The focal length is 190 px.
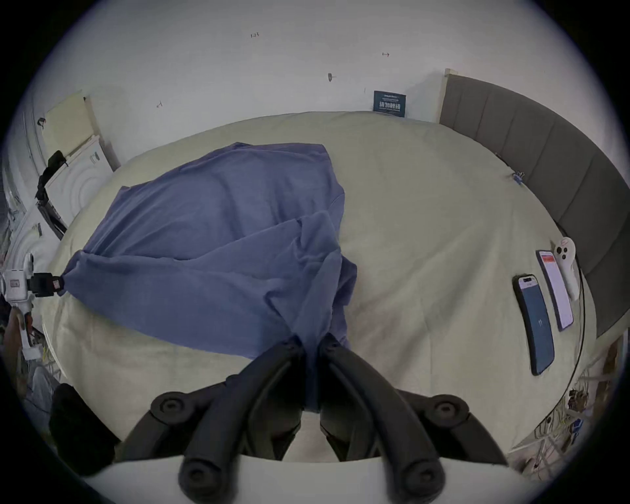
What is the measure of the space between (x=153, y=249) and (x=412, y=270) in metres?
0.347

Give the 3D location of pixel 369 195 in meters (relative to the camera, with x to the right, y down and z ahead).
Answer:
(0.082, -0.087, 0.267)

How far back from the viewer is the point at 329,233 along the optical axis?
20.0cm

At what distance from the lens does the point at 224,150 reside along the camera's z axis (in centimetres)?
33.9

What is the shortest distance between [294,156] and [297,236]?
17.9 cm

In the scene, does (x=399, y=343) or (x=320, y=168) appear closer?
(x=399, y=343)

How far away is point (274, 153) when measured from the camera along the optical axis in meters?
0.306

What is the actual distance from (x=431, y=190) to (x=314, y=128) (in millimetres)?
411

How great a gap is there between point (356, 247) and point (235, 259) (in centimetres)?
13.6

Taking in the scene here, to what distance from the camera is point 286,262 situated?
0.613 ft

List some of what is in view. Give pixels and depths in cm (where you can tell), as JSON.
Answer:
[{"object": "white controller", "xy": [567, 262]}, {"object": "shirt", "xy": [218, 238], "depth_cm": 21.8}, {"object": "grey padded headboard", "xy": [546, 154]}]

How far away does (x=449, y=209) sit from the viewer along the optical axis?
242 millimetres

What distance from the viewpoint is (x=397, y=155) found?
352 mm

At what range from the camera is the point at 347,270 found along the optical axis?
0.180m

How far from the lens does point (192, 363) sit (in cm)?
13.9

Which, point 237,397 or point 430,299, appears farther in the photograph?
point 430,299

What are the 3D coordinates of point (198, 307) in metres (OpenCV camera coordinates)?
(-0.120, 0.057, 0.162)

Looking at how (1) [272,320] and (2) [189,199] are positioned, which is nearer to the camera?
(1) [272,320]
